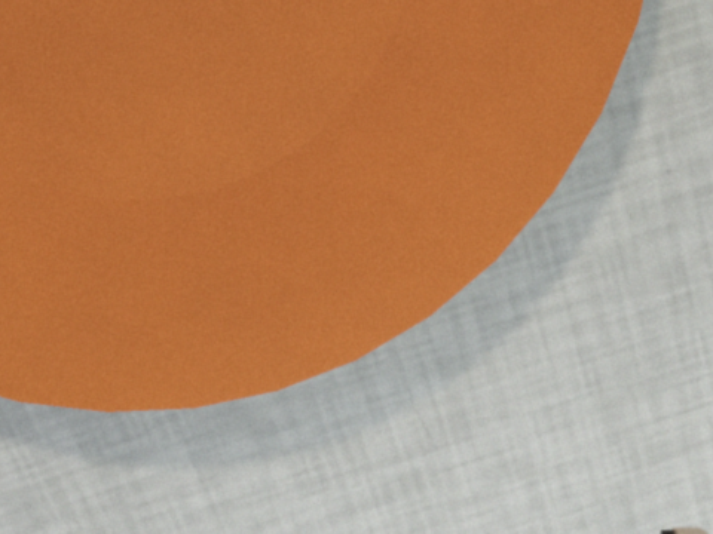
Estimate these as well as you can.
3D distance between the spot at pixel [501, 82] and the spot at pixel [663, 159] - 5.7 cm
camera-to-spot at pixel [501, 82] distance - 16.3 cm
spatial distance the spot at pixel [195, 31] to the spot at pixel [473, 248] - 9.1 cm
